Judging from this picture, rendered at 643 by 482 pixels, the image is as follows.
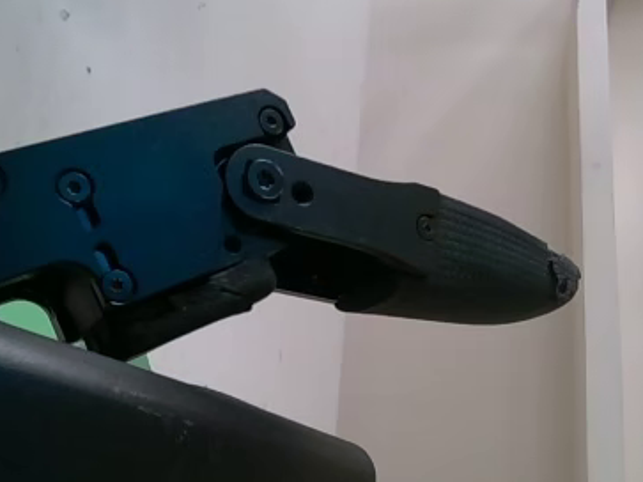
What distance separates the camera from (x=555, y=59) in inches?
36.69

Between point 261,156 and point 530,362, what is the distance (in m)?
0.707

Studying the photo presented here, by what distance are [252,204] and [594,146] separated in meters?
0.719

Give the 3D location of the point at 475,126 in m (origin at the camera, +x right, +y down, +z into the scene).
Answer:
(0.205, -0.151, 0.938)

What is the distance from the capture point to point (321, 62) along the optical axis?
2.122ft

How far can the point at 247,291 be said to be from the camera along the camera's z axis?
0.292ft

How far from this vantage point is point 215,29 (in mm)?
444

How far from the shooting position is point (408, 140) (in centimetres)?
96.1

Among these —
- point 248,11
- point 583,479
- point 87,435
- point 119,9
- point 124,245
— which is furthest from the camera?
point 583,479

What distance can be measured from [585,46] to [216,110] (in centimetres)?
76.3

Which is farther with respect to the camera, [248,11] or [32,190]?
[248,11]

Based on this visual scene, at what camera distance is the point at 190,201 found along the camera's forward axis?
87 millimetres

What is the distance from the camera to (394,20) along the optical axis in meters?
1.026

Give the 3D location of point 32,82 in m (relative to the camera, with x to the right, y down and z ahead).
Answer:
(-0.113, -0.062, 0.273)

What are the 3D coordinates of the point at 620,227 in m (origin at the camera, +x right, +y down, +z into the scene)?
(0.344, -0.015, 0.803)

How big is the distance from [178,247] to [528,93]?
0.914 meters

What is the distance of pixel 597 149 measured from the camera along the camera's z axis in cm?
73.5

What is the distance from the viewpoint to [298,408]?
57.1 centimetres

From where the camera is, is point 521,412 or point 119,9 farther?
point 521,412

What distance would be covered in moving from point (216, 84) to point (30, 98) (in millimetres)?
176

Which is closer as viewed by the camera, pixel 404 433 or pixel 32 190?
pixel 32 190

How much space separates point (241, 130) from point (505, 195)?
2.744 ft

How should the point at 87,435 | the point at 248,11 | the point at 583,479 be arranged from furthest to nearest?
the point at 583,479, the point at 248,11, the point at 87,435
